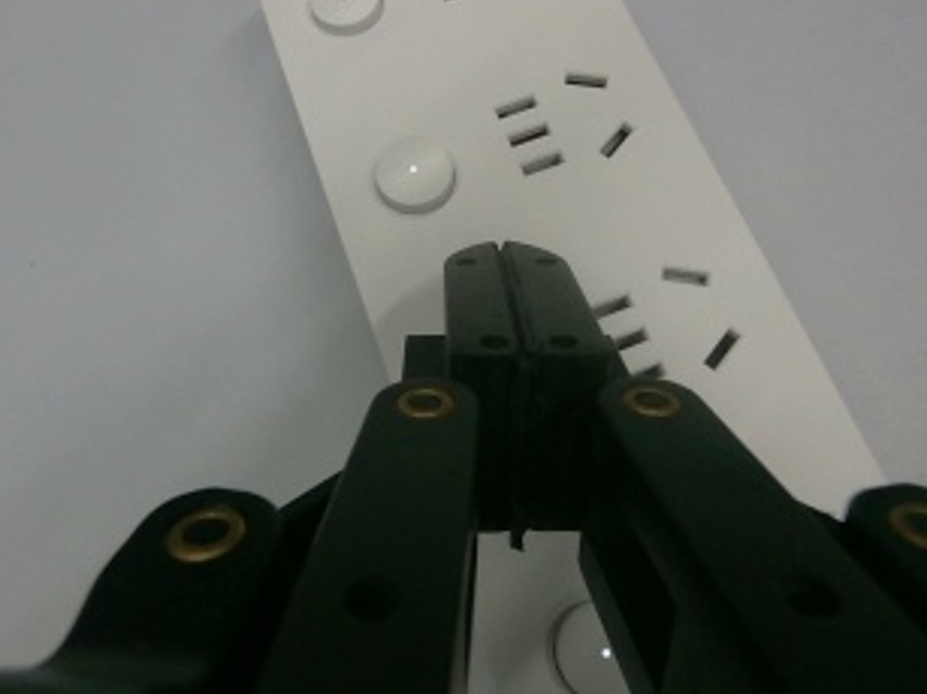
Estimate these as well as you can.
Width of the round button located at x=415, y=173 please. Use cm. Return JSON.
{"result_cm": 1.4}
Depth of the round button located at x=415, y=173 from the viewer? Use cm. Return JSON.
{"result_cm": 12.0}
